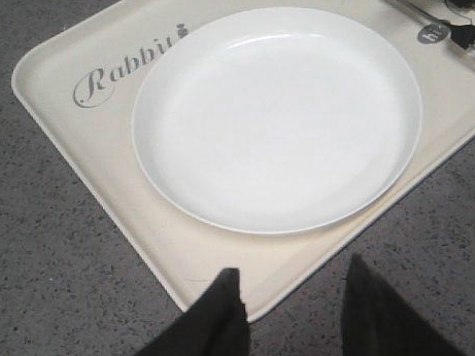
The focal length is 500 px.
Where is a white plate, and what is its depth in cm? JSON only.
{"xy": [276, 118], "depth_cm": 34.1}
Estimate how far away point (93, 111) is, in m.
0.354
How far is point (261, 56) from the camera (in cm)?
37.1
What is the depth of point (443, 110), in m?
0.340
